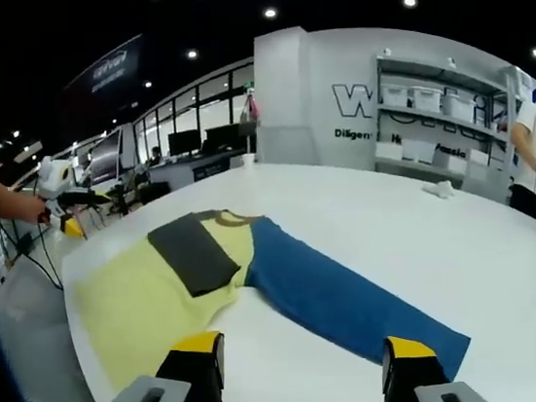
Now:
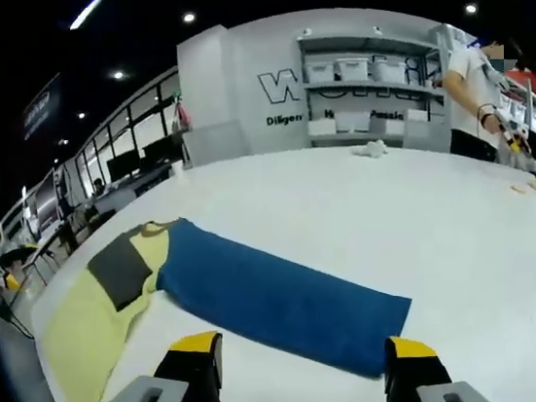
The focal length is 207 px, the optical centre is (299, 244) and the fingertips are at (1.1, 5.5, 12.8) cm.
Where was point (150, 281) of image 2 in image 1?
[238, 276]
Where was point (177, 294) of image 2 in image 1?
[274, 297]
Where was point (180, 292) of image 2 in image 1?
[277, 295]
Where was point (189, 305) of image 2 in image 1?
[288, 310]
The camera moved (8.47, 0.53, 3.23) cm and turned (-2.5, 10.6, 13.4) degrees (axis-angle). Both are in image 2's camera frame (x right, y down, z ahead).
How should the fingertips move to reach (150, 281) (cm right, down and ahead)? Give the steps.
Match in image 1: (238, 276)
Lens distortion: too large to triangulate
Depth by eye: about 23.3 cm
Right of the camera: about -21.2 cm
Down from the camera: about 5.3 cm
From the fingertips = (right, down, depth) - fingertips = (-21.2, 5.3, 23.3) - (1.1, 5.5, 12.8) = (-22.3, -0.2, 10.5) cm
Between the fingers? no
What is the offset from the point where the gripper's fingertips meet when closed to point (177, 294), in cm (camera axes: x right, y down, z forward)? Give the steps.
Match in image 1: (274, 297)
Lens distortion: too large to triangulate
Depth by eye: about 21.6 cm
Right of the camera: about -15.0 cm
Down from the camera: about 6.2 cm
From the fingertips = (right, down, depth) - fingertips = (-15.0, 6.2, 21.6) - (1.1, 5.5, 12.8) = (-16.1, 0.7, 8.8) cm
Between the fingers? no
